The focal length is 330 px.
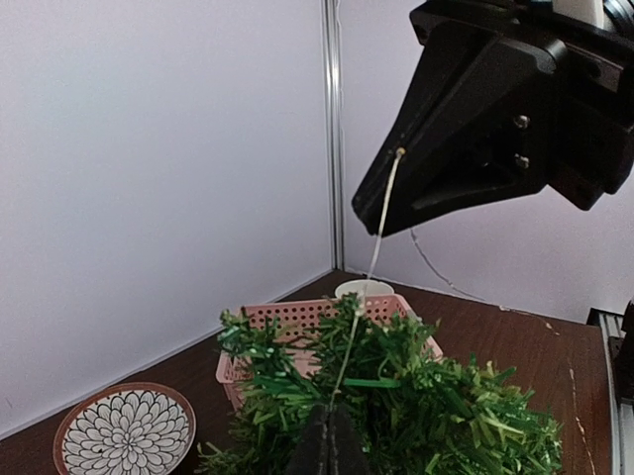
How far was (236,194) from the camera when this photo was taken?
0.676 meters

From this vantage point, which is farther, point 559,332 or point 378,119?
point 378,119

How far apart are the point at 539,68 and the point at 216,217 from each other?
0.637m

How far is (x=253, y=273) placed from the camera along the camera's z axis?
74.5cm

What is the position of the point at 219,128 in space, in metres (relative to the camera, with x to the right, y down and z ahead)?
(-0.213, -0.240, 0.614)

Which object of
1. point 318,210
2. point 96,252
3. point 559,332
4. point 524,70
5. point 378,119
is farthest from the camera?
point 318,210

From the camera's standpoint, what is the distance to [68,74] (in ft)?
1.181

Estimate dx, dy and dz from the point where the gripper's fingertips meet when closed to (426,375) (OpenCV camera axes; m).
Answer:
(0.032, -0.011, 0.007)

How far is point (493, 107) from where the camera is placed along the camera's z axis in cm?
8.3

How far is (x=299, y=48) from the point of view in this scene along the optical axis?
74.5 centimetres

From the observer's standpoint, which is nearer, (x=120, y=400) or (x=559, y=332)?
(x=120, y=400)

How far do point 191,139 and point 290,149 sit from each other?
0.905 feet

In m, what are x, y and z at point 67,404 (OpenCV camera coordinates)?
(-0.439, 0.266, 0.407)

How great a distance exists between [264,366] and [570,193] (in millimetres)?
135

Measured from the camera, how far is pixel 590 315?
1.961 ft

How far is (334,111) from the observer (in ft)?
2.846

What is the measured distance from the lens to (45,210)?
0.376m

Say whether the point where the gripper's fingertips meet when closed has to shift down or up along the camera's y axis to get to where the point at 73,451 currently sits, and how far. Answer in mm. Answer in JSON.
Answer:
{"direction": "down", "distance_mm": 213}

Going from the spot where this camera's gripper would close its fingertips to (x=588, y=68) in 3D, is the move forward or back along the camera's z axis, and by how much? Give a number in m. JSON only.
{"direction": "back", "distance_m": 0.022}

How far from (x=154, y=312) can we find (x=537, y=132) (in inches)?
24.63

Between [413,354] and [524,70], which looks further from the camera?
[413,354]

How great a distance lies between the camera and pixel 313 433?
7.4cm

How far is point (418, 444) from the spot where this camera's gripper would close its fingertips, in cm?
3.6

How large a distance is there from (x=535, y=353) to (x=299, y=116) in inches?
29.27

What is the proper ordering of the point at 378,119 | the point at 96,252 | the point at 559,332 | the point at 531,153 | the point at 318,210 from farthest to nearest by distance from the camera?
the point at 318,210, the point at 378,119, the point at 559,332, the point at 96,252, the point at 531,153

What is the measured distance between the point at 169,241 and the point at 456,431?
22.94 inches

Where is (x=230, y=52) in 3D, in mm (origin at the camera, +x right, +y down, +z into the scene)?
(-199, -406, 594)
